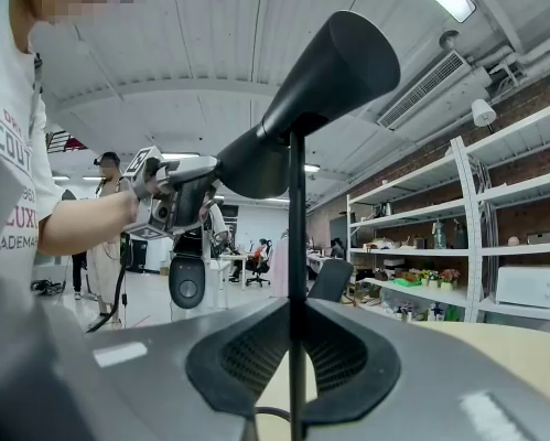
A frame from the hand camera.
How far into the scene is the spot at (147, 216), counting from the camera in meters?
about 0.23 meters

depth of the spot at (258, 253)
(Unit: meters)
about 4.00 meters

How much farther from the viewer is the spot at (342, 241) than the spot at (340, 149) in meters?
about 0.91 meters

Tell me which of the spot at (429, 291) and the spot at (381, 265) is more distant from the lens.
the spot at (381, 265)

